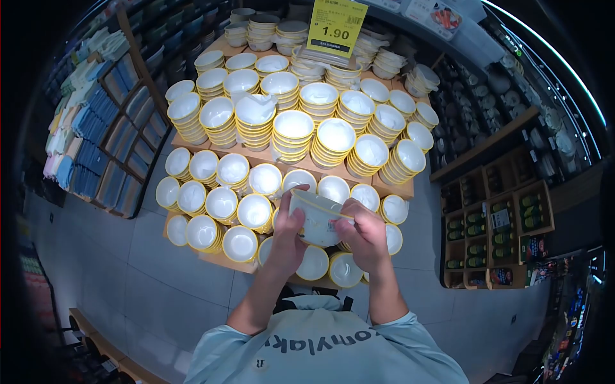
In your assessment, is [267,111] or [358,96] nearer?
[267,111]

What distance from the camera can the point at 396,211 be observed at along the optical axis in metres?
0.754

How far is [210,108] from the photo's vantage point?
1.598 feet

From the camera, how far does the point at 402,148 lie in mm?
608

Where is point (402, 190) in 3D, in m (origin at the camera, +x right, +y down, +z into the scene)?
(0.340, -0.059, 0.730)

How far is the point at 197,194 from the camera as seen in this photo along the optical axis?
635 millimetres

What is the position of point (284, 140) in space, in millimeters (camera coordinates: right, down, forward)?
(-89, -178, 519)

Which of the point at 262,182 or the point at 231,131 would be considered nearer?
the point at 231,131

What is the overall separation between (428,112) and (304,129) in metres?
0.509

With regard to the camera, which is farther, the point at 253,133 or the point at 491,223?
the point at 491,223

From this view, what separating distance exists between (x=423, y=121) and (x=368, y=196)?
0.376 meters

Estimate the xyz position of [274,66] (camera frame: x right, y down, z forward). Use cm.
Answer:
(-16.2, -52.9, 59.7)

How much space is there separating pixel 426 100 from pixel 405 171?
41.5 cm

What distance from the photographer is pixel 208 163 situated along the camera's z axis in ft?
2.017

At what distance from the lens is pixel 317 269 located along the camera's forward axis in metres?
0.659

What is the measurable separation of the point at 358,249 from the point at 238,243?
0.482 m

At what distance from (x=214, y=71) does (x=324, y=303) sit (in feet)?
2.809

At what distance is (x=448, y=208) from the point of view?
1971 mm

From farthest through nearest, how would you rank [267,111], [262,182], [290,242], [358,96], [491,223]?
1. [491,223]
2. [262,182]
3. [358,96]
4. [267,111]
5. [290,242]

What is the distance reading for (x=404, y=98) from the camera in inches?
24.50

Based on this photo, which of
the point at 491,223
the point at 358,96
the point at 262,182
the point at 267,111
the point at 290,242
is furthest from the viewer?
the point at 491,223

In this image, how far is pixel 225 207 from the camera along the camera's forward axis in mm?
642

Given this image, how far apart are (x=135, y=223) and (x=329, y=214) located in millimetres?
2104
